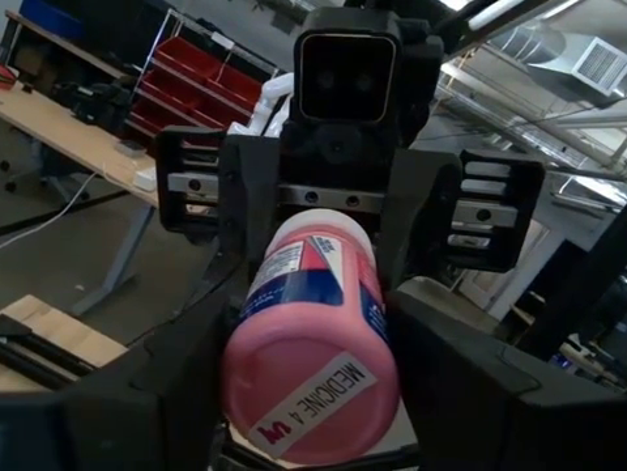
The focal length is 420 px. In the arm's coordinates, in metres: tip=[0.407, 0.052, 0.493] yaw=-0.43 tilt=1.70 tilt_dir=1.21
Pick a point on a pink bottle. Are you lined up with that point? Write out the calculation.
Pink bottle: at (311, 386)
Going straight down, the gripper lands at: (311, 313)
Error right in the image: about 0.000 m
Error up in the image: about -0.029 m
Image right, in the arm's axes = (cos(yaw), sin(yaw)) = (cos(-0.43), sin(-0.43)) = (0.909, -0.417)
Image up, in the arm's axes = (-sin(yaw), cos(yaw)) = (0.417, 0.909)
Move = error right * image right + error up * image up = 0.000 * (0.909, -0.417) + (-0.029) * (0.417, 0.909) = (-0.012, -0.026) m
Target = tip + move = (0.407, 0.052) + (-0.012, -0.026) = (0.395, 0.026) m
Length of the move = sqrt((-0.012)^2 + (-0.026)^2) = 0.029 m
Lined up (within 0.02 m)? 0.029 >= 0.02, so no
